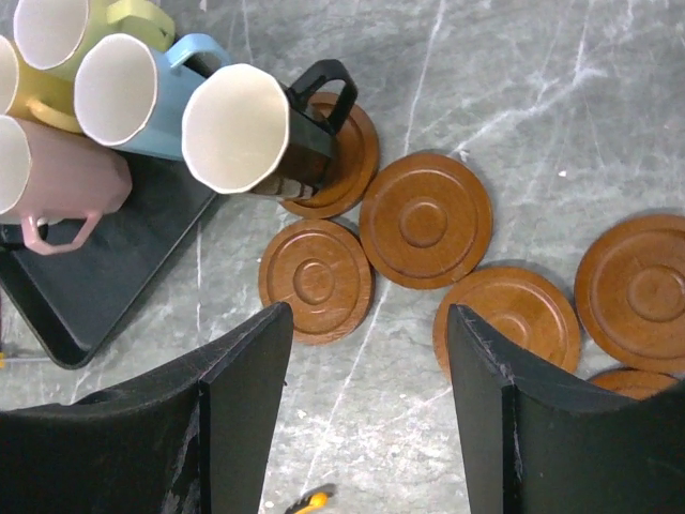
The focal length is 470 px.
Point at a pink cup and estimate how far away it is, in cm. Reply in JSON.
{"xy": [40, 174], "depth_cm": 37.9}
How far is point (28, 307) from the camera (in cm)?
50.6
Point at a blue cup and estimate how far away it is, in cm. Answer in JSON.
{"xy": [134, 86], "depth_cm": 34.2}
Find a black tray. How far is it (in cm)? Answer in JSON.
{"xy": [74, 289], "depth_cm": 50.8}
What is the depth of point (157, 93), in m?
0.332
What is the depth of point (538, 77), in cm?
35.5
